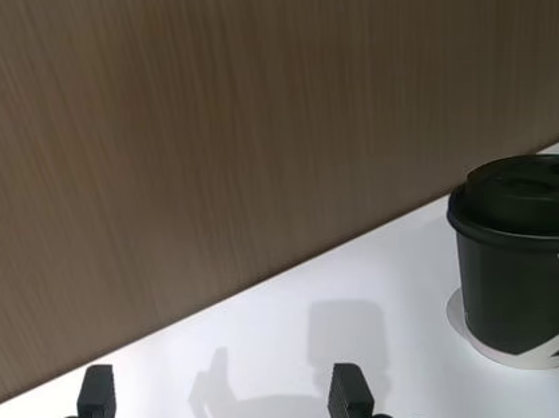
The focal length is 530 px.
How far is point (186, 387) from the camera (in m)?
0.338
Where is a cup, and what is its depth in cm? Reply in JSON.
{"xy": [539, 273], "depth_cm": 26.0}
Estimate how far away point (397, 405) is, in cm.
29.2
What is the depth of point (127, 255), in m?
0.386
